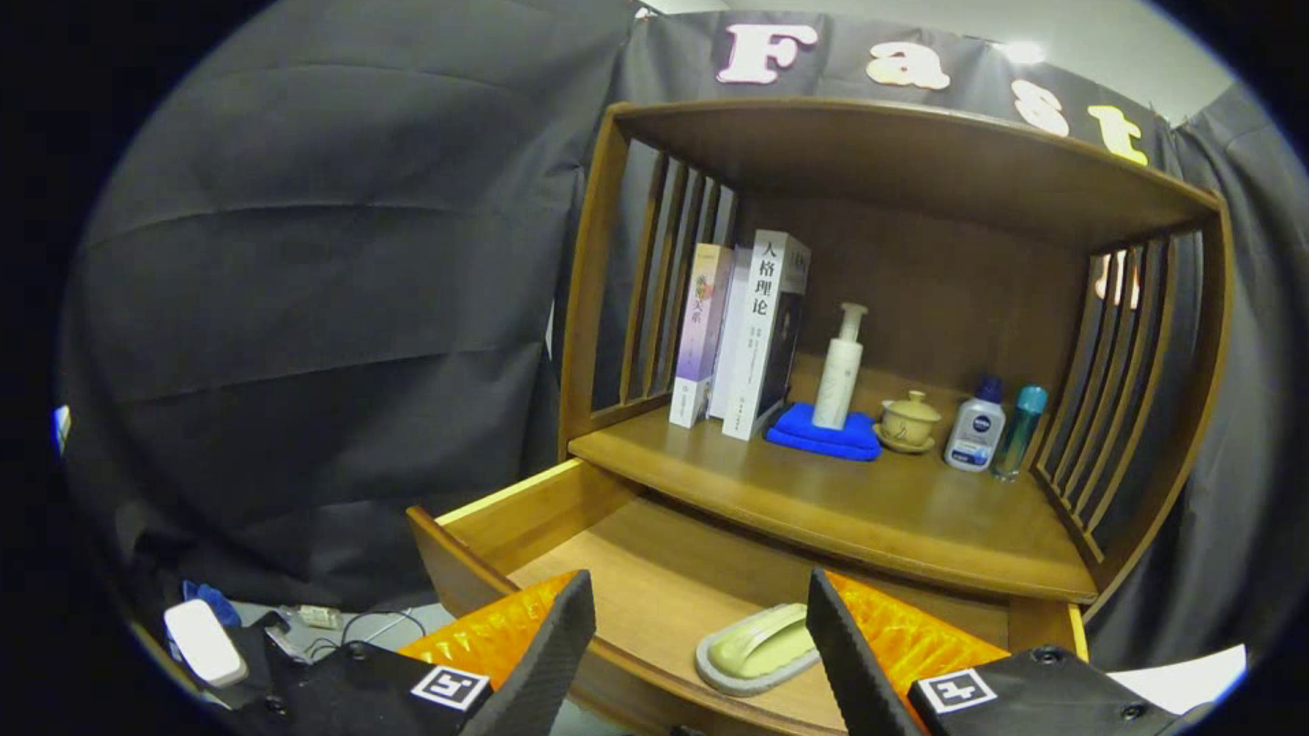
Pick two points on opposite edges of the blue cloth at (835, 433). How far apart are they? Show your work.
Real span ~ 12.0 cm
Opposite edges: (775, 422), (877, 441)
Span in pixels = sqrt((877 - 775)**2 + (441 - 422)**2) = 104 px
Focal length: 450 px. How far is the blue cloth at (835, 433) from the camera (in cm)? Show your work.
Depth = focal length * real span / span in pixels = 450 * 12.0 / 104 = 51.9 cm
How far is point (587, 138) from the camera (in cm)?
86.4
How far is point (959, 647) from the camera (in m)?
0.08
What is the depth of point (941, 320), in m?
0.55
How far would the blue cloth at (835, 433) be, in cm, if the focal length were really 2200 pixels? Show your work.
Depth = focal length * real span / span in pixels = 2200 * 12.0 / 104 = 253.8 cm
